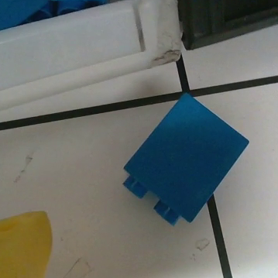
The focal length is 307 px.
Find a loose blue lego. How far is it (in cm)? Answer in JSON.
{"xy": [185, 157], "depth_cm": 11.5}
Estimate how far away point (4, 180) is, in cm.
13.8
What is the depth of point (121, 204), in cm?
13.9
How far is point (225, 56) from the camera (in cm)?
16.0
